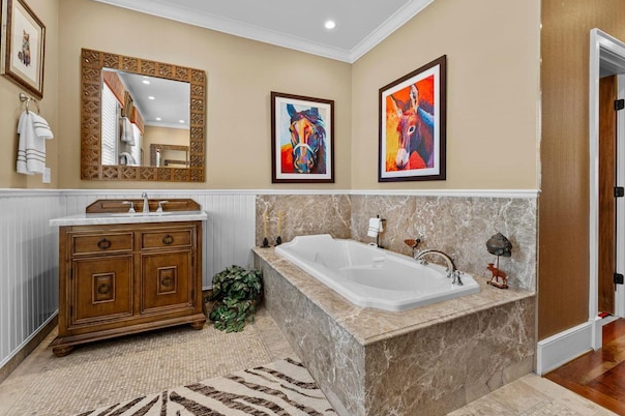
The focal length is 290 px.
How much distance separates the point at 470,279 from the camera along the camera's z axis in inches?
69.6

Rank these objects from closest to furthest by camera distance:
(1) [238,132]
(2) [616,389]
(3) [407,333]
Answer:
(3) [407,333], (2) [616,389], (1) [238,132]

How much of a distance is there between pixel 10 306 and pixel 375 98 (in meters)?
3.33

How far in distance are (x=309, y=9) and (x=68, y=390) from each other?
3248 mm

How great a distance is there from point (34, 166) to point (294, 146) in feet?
6.93

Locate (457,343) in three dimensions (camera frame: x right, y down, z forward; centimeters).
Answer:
(71, 66, 141)

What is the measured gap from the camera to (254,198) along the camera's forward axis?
3011 mm

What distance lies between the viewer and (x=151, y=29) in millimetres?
2578

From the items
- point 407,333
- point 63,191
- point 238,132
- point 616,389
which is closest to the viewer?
point 407,333

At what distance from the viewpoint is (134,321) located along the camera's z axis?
2034mm

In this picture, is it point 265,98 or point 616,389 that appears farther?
point 265,98

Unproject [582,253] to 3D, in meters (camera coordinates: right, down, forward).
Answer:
(1.79, 0.30, 1.90)

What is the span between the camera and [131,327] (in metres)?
2.02

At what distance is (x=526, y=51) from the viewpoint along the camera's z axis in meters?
1.71

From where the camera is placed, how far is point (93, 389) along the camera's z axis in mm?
1565

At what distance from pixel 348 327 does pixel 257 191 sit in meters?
2.04

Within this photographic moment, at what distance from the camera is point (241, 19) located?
9.11ft

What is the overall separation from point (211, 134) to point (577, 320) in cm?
324

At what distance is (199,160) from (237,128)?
511 mm

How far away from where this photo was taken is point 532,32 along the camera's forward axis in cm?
168

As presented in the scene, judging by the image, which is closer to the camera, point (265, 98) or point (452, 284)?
point (452, 284)

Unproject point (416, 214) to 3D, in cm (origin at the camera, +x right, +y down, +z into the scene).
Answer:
(92, 6, 254)

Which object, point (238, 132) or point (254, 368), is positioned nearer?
point (254, 368)
